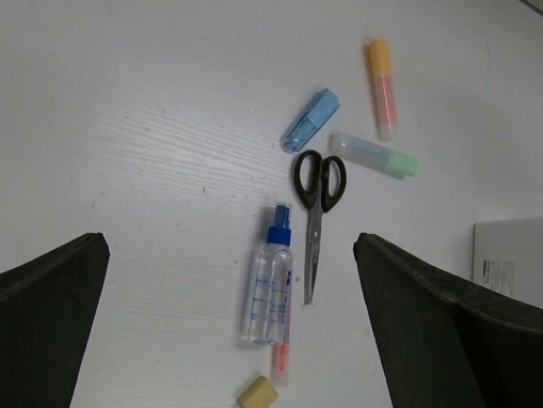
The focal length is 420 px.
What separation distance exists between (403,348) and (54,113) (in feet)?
1.033

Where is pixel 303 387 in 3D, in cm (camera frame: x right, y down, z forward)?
(3.1, 18.1, 41.7)

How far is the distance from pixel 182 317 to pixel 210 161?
142mm

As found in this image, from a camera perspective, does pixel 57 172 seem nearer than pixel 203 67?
Yes

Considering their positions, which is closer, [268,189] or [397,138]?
[268,189]

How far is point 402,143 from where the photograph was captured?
0.520 meters

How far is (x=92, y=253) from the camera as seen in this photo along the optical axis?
5.22 inches

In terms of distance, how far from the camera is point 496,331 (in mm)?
70

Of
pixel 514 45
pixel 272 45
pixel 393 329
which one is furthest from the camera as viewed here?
pixel 514 45

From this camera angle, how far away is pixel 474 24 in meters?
0.621

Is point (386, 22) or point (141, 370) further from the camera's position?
point (386, 22)

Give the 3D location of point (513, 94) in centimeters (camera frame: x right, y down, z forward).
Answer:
(37.2, -16.9, 65.6)

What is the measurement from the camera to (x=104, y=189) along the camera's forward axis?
0.336 meters

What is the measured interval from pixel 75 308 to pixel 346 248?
36.8cm

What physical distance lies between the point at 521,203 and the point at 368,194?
0.303 metres

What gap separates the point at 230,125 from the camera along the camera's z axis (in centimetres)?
40.0

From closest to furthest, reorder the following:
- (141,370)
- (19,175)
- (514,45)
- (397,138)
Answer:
(19,175)
(141,370)
(397,138)
(514,45)

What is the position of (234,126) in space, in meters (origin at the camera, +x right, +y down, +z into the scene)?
(-0.036, -0.075, 0.402)

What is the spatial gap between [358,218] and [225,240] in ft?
0.541

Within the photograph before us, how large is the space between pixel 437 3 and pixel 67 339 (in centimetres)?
63.1

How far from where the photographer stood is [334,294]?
0.446 meters

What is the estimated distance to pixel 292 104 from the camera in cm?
44.0

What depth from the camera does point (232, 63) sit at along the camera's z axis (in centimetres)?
40.7
